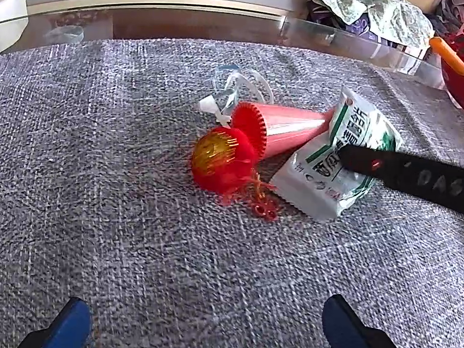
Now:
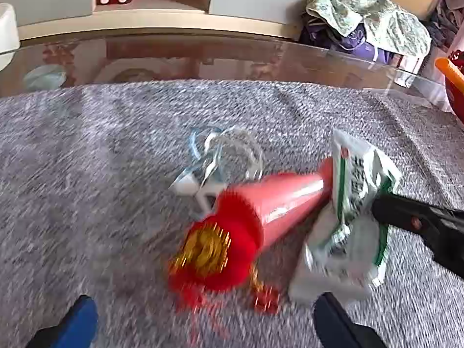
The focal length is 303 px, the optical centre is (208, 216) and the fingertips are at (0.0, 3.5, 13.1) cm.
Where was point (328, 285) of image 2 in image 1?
[313, 194]
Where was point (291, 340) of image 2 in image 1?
[288, 245]
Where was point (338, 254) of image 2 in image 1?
[324, 172]
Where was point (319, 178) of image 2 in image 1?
[320, 116]
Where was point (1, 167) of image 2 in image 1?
[25, 100]
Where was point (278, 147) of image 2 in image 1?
[277, 95]
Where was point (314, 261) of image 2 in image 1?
[300, 166]
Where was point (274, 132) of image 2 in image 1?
[273, 83]
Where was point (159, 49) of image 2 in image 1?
[165, 30]
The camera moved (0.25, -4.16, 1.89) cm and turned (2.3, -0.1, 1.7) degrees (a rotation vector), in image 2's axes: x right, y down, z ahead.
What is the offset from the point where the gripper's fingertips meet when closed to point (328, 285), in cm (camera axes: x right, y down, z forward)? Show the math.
Match in image 1: (313, 194)
Lens distortion: too large to triangulate
Depth ≈ 15.0 cm
Right of the camera ≈ 6.4 cm
Down from the camera ≈ 3.7 cm
From the fingertips = (right, down, depth) − fingertips = (6.4, 3.7, 15.0) − (0.0, 3.5, 13.1) = (6.4, 0.2, 1.9) cm
Between the fingers? no
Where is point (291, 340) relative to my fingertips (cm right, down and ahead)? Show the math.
Match in image 1: (288, 245)
Lens distortion: too large to triangulate
Depth ≈ 14.0 cm
Right of the camera ≈ 4.2 cm
Down from the camera ≈ 6.3 cm
From the fingertips = (right, down, depth) − fingertips = (4.2, 6.3, 14.0) − (0.0, 3.5, 13.1) = (4.2, 2.8, 0.9) cm
Between the fingers? no
